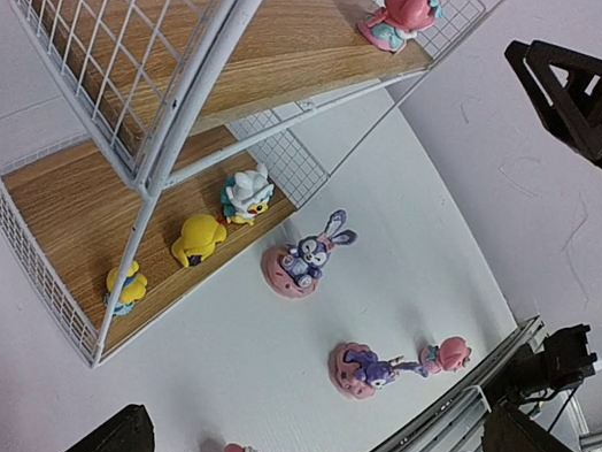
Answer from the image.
**Of the statements the pink hatted toy at pixel (411, 10) is nearer or the small yellow toy at pixel (201, 231) is nearer, regarding closeness to the lens, which one holds? Format: JSON**
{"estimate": "the pink hatted toy is nearer"}

**Moving straight at a fixed speed, which of the pink hatted toy at pixel (411, 10) or the small yellow toy at pixel (201, 231) would take the camera more seconds to touch? Format: JSON**
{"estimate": "the small yellow toy"}

**To shift a digital zoom from framing the purple bunny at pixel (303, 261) to framing the pink hatted toy at pixel (411, 10), which horizontal direction must the view pan in the image, left or right? Format: JSON**
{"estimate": "right"}

**If the photo is trimmed a little at a time from the top, which of the pink hatted toy at pixel (411, 10) or the purple bunny gets cut off first? Format: JSON**
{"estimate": "the pink hatted toy"}

**Which half of the frame is the better place to drop a tool that must not touch the small yellow toy at pixel (201, 231), right or left? Format: JSON**
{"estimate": "right"}

**Which vertical edge of the frame is the closest one to the small yellow toy at pixel (201, 231), left or right? Format: JSON**
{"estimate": "left"}

